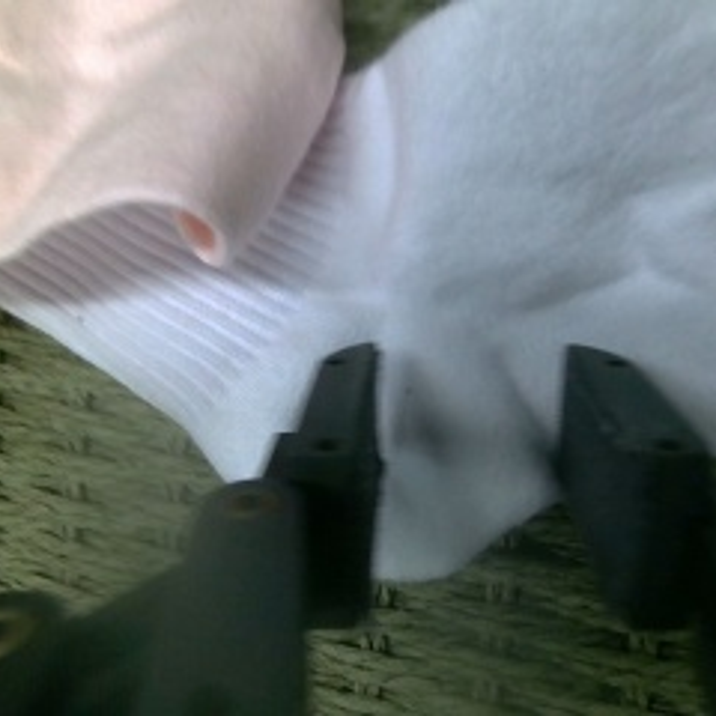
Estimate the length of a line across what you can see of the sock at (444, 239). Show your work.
Real size ≈ 7.5 cm
Opposite edges: (378, 65), (545, 503)
Apparent size = √((545 − 378)² + (503 − 65)²) = 469 px
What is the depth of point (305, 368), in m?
0.102
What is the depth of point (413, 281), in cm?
8.9
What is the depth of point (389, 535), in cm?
9.9
